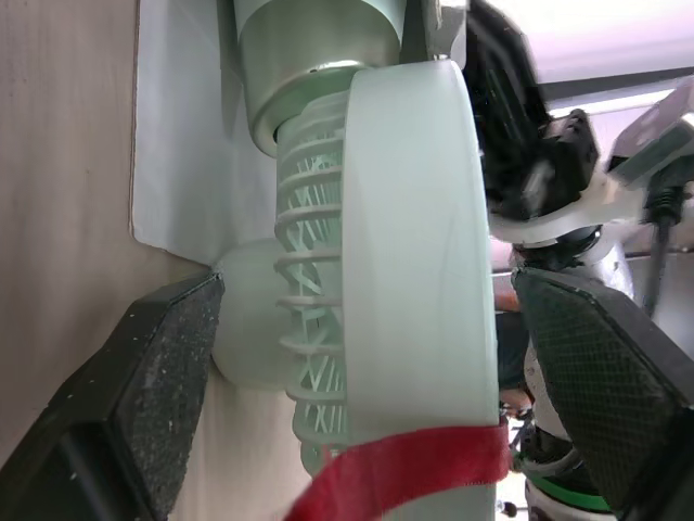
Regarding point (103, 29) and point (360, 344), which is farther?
point (103, 29)

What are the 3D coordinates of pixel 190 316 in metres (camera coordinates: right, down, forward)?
(-0.031, 0.011, 0.083)

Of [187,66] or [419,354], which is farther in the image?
[187,66]

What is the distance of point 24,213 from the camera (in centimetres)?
7.4

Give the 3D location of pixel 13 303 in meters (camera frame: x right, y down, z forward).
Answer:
(-0.056, 0.007, 0.070)

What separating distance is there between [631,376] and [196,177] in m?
0.113

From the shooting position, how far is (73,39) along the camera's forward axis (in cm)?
8.6

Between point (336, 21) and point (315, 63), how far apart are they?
0.012m

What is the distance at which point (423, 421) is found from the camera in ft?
0.221

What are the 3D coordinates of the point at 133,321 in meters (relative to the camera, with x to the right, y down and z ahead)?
(-0.036, 0.011, 0.071)

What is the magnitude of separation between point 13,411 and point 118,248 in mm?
38

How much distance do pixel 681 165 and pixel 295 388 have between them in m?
0.175

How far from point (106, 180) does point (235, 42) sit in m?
0.084

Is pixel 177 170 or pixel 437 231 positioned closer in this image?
pixel 437 231

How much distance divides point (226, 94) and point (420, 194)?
3.75 inches

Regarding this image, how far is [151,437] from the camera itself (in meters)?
0.063

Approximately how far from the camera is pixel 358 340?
7.0cm

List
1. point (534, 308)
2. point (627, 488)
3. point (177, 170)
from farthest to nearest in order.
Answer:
1. point (177, 170)
2. point (534, 308)
3. point (627, 488)

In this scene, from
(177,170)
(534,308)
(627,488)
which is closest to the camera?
(627,488)

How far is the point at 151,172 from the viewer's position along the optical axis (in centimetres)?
10.5

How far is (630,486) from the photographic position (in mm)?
63

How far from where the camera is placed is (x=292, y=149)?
0.106m

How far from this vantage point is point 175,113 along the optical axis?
0.115 meters
